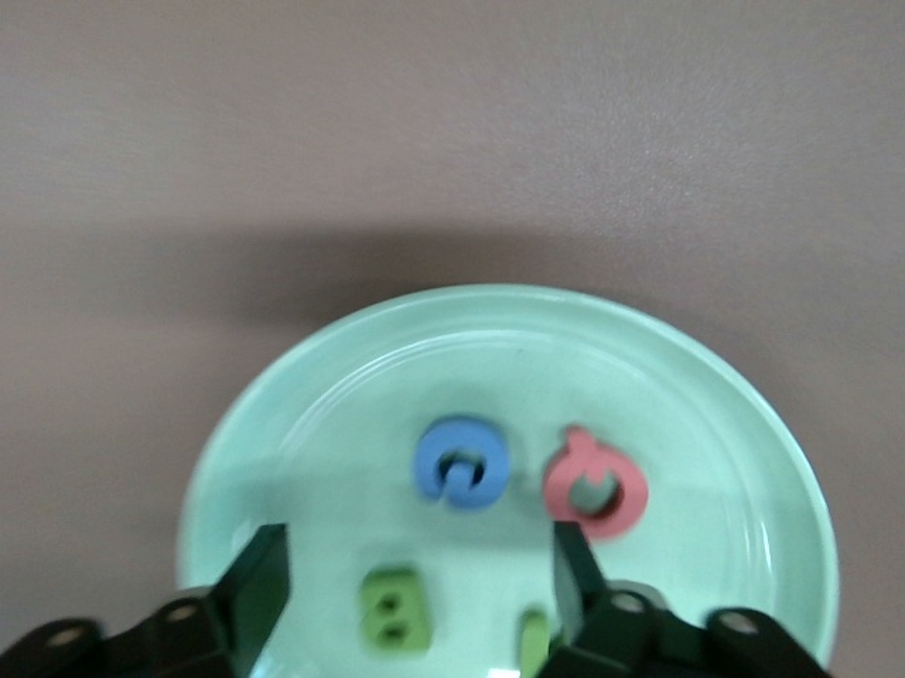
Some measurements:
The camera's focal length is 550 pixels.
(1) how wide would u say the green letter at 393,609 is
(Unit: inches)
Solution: Just about 0.9 in.
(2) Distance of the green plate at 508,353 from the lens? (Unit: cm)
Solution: 17.0 cm.
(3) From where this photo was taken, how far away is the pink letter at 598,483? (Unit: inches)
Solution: Estimated at 7.0 in.
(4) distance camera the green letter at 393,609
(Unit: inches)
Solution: 7.4 in.
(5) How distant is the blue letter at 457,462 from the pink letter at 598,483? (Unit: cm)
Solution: Estimated: 4.6 cm.
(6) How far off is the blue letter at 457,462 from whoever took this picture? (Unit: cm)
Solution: Maybe 18.0 cm.
